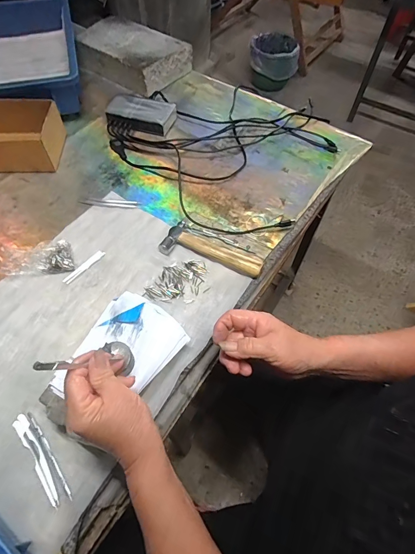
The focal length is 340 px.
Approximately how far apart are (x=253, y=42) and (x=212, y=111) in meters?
1.042

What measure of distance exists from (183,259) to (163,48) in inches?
20.13

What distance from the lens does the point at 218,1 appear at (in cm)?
174.7

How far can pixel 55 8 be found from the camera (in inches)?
30.70

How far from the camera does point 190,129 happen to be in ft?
2.233

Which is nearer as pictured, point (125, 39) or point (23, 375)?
point (23, 375)

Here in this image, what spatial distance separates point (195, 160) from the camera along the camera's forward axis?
62.1 cm

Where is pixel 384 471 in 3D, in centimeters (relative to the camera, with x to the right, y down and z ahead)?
(12.4, 13.7, 23.7)

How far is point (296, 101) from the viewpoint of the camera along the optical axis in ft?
5.423

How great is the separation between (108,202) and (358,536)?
20.73 inches

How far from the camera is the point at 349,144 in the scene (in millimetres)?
645

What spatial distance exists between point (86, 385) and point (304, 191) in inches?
18.52

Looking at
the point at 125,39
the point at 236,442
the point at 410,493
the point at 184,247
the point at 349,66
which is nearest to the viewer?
the point at 410,493

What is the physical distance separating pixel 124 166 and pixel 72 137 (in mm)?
141

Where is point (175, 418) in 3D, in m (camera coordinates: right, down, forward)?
(-0.039, 0.172, 0.408)

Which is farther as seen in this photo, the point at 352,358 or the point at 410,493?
the point at 352,358

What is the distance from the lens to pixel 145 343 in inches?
15.94

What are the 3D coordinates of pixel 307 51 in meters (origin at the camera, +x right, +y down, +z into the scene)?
(0.513, -1.154, 1.718)

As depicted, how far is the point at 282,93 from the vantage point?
1.632 metres

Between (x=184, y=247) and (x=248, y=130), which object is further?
(x=248, y=130)

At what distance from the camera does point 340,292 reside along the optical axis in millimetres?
1086

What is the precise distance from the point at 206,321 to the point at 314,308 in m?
0.690

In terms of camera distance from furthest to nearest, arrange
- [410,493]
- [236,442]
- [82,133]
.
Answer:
[236,442] > [82,133] > [410,493]
